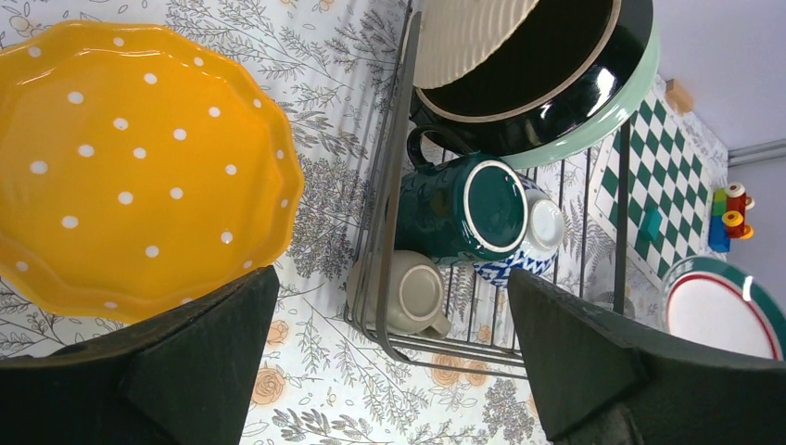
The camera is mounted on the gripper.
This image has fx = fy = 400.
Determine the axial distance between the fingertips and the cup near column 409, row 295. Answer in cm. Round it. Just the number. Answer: 6
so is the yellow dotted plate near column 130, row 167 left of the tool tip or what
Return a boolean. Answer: true
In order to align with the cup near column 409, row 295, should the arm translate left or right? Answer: right
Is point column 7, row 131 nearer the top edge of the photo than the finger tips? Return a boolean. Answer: true
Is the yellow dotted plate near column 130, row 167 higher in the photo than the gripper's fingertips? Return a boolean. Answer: true
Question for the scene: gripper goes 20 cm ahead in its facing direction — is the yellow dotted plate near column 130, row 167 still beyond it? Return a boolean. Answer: false
